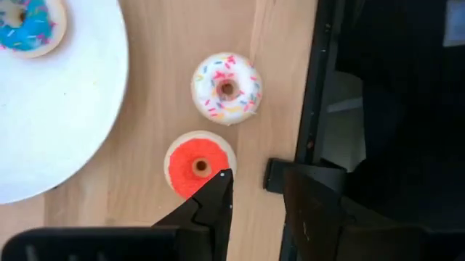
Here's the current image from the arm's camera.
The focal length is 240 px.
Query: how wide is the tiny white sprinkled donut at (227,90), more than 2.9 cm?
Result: Yes
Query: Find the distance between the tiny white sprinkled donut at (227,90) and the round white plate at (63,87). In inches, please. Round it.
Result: Around 5 in
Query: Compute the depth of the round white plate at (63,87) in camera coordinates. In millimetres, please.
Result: Around 163 mm
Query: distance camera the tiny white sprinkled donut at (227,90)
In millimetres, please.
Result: Around 169 mm
